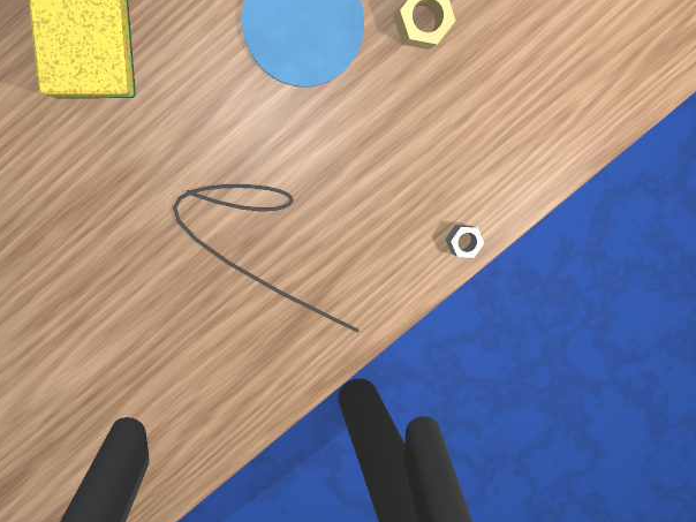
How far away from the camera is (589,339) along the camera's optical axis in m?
1.258

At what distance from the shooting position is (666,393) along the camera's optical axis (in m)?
1.321

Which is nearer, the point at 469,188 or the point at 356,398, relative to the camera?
the point at 469,188

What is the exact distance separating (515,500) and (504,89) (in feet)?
3.804

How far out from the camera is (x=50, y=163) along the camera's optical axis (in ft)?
1.297

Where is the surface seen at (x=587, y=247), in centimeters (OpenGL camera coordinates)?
(53.2, 3.1, -121.2)

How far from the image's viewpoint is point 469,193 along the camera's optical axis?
18.01 inches

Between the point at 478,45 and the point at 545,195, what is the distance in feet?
0.458

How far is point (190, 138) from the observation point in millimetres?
410

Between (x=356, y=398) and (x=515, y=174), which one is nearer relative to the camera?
(x=515, y=174)

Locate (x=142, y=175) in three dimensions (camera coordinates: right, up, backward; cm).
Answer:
(-16.4, 6.8, -40.9)

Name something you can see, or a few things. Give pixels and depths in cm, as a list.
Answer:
- nut (470, 248): 45.9 cm
- coaster (303, 28): 40.5 cm
- sponge (82, 38): 35.6 cm

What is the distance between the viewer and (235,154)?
0.418 meters

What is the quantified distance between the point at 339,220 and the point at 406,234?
0.195 feet

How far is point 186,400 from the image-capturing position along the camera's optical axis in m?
0.449

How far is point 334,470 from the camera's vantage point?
1213mm

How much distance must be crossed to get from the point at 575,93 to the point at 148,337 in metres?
0.415

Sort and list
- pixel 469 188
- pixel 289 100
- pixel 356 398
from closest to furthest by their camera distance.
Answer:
pixel 289 100 < pixel 469 188 < pixel 356 398
